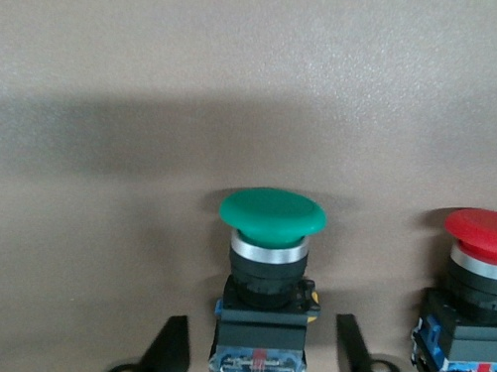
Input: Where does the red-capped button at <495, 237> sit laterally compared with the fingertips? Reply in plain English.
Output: The sideways correction needed to align the end effector with the red-capped button at <495, 237> is 8.5 cm right.
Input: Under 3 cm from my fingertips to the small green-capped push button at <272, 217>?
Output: no
